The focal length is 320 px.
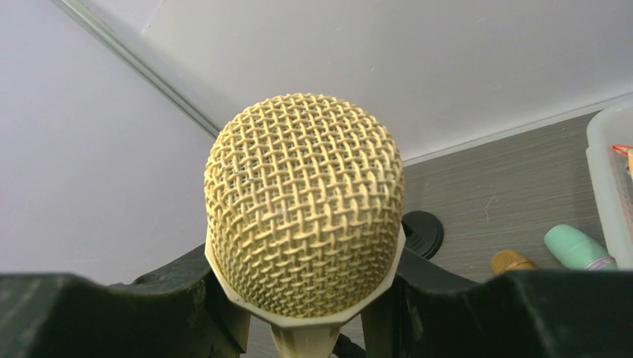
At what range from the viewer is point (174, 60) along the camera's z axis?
0.774 meters

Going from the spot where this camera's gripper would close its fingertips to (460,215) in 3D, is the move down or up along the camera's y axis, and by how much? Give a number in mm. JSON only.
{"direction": "down", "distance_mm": 39}

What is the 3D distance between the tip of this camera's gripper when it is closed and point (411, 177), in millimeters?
600

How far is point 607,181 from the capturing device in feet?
1.101

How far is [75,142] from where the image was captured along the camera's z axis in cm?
67.7

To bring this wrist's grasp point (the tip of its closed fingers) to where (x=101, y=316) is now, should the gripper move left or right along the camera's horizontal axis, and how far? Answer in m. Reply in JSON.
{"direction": "left", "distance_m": 0.017}

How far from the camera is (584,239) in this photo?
1.223 ft

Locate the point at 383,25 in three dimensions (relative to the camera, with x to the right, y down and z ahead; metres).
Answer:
(0.123, -0.272, 0.555)

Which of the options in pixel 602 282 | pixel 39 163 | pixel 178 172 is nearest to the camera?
pixel 602 282

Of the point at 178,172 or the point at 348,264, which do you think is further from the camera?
the point at 178,172

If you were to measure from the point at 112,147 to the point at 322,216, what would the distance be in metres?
0.809

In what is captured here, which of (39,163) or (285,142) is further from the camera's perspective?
(39,163)

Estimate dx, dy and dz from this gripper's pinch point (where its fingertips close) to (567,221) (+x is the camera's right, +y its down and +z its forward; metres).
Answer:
(0.351, 0.034, 0.286)

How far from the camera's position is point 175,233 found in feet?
2.560

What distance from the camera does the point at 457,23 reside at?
514 mm

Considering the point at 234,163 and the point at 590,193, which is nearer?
the point at 234,163

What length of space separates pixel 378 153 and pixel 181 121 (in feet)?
2.868

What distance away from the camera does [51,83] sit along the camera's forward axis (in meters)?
0.670

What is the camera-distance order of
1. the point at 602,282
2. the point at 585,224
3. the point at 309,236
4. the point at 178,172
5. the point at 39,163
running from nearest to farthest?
the point at 602,282, the point at 309,236, the point at 585,224, the point at 39,163, the point at 178,172

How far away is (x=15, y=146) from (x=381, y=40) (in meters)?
0.714

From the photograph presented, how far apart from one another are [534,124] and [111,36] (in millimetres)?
932

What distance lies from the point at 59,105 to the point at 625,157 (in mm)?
950

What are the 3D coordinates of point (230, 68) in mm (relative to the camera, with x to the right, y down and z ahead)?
(-189, -264, 739)

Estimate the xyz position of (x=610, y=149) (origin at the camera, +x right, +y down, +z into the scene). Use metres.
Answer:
(0.341, -0.038, 0.365)

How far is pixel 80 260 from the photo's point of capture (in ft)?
2.093

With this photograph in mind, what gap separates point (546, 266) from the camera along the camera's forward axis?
0.418m

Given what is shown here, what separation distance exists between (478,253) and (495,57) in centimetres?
32.4
